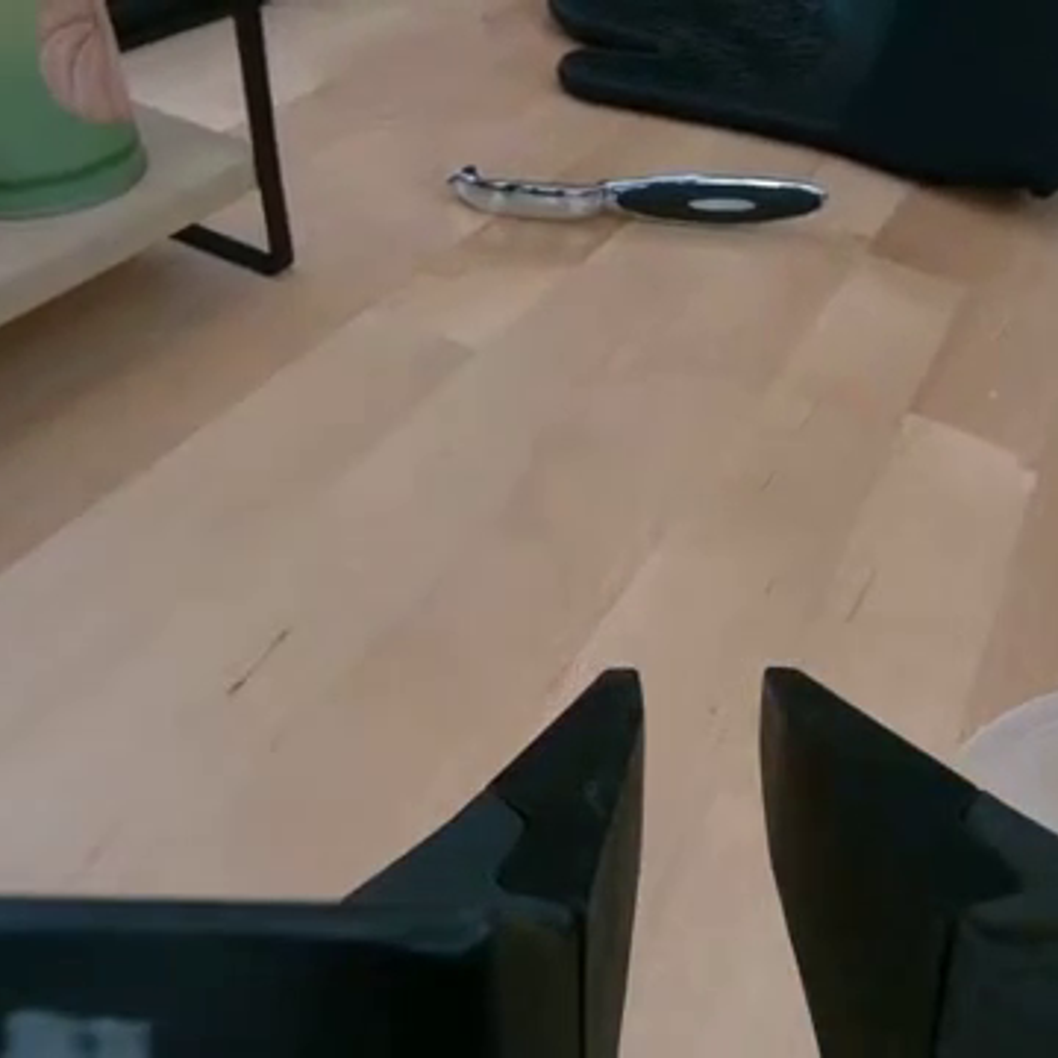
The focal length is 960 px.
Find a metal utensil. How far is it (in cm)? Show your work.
Pixel: (680, 195)
Edges: (456, 192), (823, 201)
Span in the image = sqrt((823 - 456)^2 + (201 - 192)^2) = 367 px
Real span: about 15.8 cm
Depth = focal length * real span / span in the image = 960 * 15.8 / 367 = 41.3 cm
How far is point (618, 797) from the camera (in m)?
0.075
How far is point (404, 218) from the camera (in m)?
0.393
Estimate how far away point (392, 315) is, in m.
0.342
